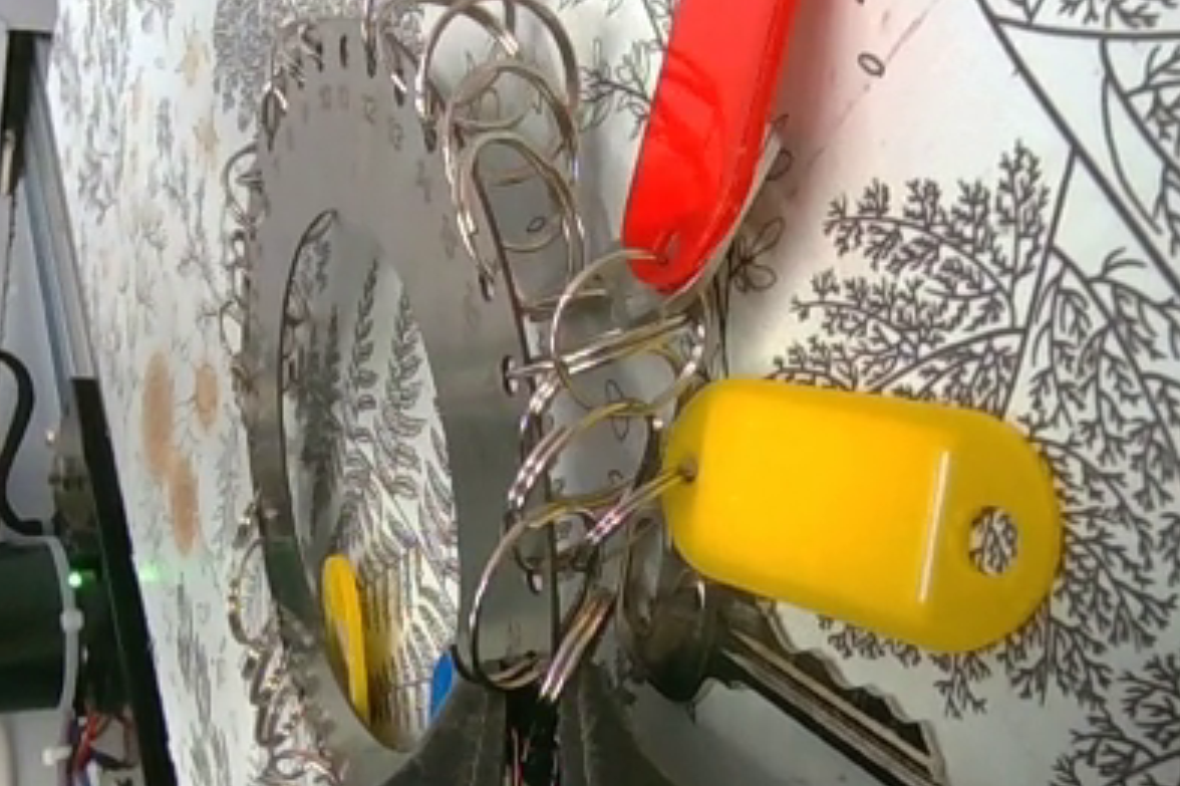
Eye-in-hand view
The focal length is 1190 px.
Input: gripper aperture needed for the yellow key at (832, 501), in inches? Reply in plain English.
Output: Edge to edge, the yellow key at (832, 501) spans 0.8 in.
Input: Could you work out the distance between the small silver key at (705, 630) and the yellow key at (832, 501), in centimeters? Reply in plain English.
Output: The vector from the small silver key at (705, 630) to the yellow key at (832, 501) has a length of 3.0 cm.
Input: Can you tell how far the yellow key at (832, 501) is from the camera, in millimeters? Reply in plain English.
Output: The depth of the yellow key at (832, 501) is 111 mm.
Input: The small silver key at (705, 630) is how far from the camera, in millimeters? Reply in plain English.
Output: The distance between the lens and the small silver key at (705, 630) is 136 mm.
